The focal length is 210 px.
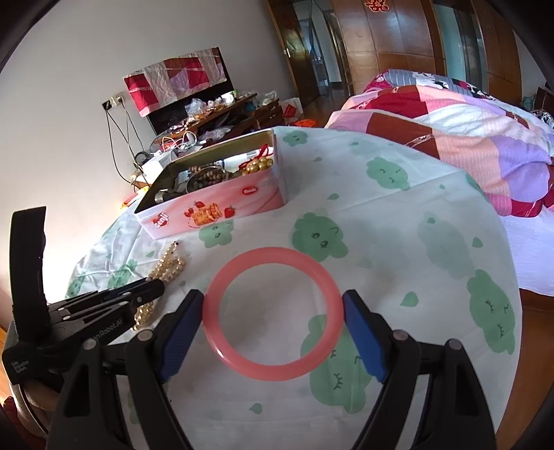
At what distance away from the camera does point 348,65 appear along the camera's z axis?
6.567 feet

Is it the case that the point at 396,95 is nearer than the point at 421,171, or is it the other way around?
the point at 421,171

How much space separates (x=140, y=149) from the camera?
123.2cm

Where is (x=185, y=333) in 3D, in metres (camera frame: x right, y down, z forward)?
(-0.037, 0.042, 0.080)

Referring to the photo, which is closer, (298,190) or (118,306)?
(118,306)

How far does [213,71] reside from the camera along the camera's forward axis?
1359mm

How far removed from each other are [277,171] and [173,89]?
5.042ft

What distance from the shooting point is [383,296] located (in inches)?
4.91

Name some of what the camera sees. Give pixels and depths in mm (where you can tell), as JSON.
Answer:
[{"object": "patchwork quilt", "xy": [449, 138]}, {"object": "pink bangle", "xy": [274, 317]}, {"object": "tin", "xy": [215, 204], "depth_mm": 225}]

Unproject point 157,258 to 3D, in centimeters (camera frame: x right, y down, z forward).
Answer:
(-13.7, 2.6, 23.1)

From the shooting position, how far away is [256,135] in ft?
1.011

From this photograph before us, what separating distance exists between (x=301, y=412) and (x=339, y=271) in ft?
0.338

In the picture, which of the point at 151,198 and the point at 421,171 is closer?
the point at 421,171

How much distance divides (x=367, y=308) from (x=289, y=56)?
3.326 m

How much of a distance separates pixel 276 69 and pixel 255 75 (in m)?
0.501

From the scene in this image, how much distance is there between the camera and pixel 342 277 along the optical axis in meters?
0.147

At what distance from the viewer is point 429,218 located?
147 millimetres

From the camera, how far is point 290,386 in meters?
0.104
